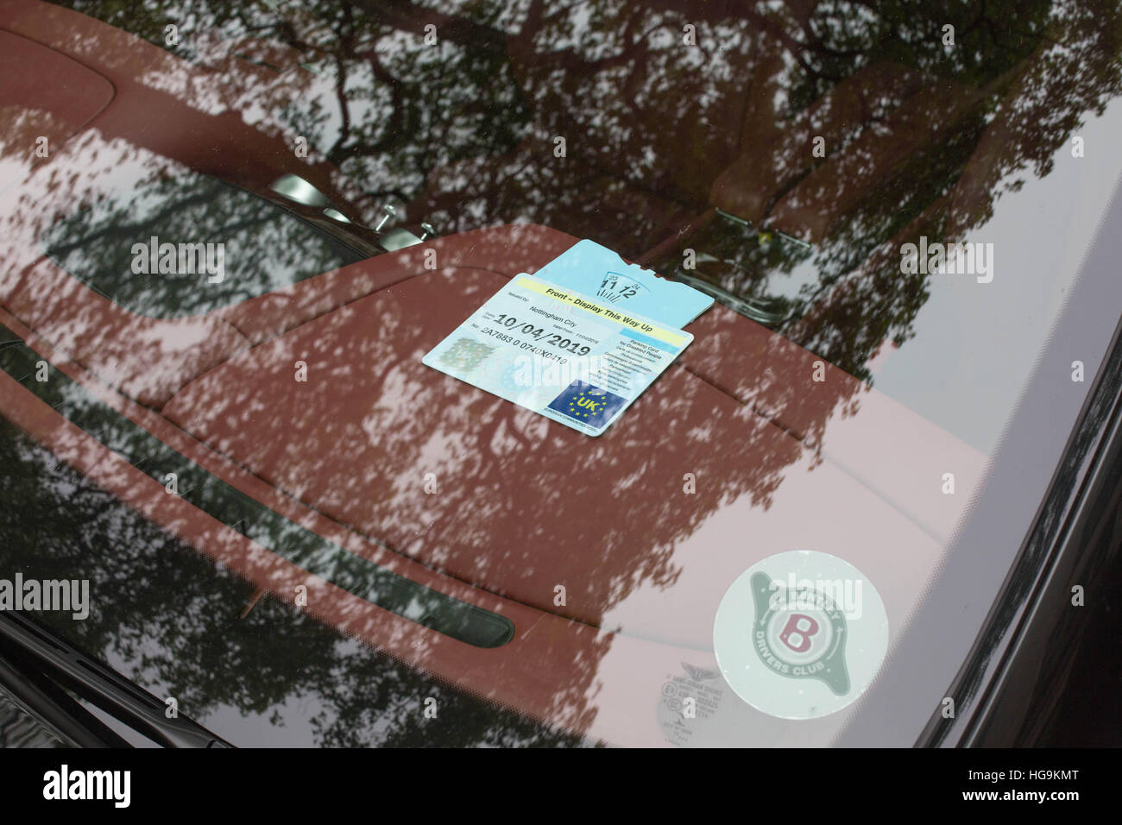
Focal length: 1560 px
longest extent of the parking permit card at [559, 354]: 6.0 inches
